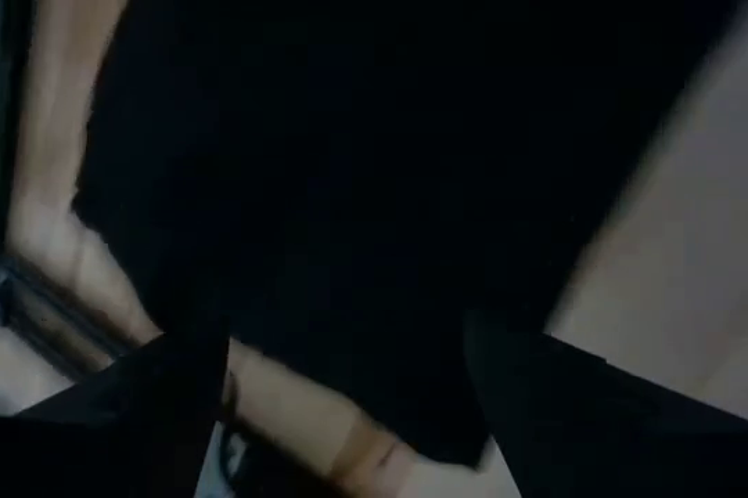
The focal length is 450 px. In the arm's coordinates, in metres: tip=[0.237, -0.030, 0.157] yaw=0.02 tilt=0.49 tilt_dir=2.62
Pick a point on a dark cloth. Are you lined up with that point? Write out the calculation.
Dark cloth: pixel (360, 159)
Going straight down, the gripper lands at: (444, 263)
Error right in the image ≈ -0.047 m
Error up in the image ≈ 0.057 m
Image right, in the arm's axes = (cos(yaw), sin(yaw)) = (cos(0.02), sin(0.02)) = (1.000, 0.020)
Image up, in the arm's axes = (-sin(yaw), cos(yaw)) = (-0.020, 1.000)
Move = error right × image right + error up × image up = -0.047 × (1.000, 0.020) + 0.057 × (-0.020, 1.000) = (-0.048, 0.056) m
Goal = tip + move = (0.237, -0.030) + (-0.048, 0.056) = (0.189, 0.026) m
Length of the move = √((-0.048)² + 0.056²) = 0.074 m
Lined up (within 0.02 m)? 0.074 ≥ 0.02, so no
